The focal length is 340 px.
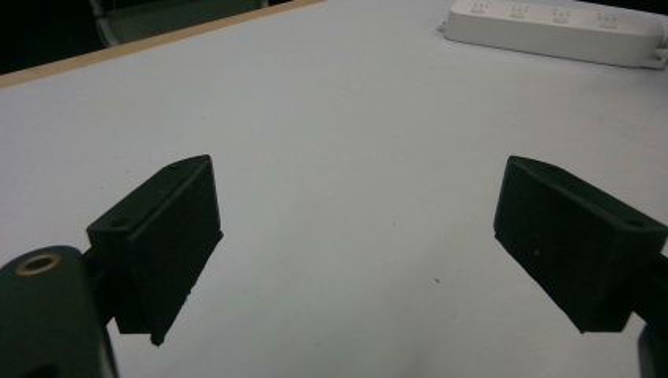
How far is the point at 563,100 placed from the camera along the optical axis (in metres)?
0.301

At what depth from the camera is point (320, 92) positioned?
323mm

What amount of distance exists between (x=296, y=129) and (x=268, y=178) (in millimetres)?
62

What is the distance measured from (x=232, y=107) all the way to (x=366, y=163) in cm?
14.1

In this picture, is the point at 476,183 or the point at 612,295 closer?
the point at 612,295

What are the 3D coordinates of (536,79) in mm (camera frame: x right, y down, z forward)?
(200, -107, 331)

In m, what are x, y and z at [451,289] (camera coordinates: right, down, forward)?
(0.059, 0.050, 0.168)

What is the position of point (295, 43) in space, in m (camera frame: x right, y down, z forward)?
(-0.045, -0.178, 0.417)

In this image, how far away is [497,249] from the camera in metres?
0.184

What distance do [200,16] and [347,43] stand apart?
53.07 inches

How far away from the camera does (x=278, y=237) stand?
7.72 inches

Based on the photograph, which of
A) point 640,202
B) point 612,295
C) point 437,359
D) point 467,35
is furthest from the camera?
point 467,35

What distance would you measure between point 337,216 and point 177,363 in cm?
10.9

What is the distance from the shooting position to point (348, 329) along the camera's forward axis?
0.505 ft

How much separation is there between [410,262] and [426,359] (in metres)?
0.050

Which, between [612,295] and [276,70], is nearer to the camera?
[612,295]

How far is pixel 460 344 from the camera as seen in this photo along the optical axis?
0.148 m

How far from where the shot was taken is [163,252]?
0.236 ft

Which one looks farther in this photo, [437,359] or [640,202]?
[640,202]

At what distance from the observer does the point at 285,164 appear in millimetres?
245

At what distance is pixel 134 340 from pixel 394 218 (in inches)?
5.74

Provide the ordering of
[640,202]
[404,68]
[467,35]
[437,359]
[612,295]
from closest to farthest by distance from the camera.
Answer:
[612,295] → [437,359] → [640,202] → [404,68] → [467,35]

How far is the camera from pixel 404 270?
0.580 feet
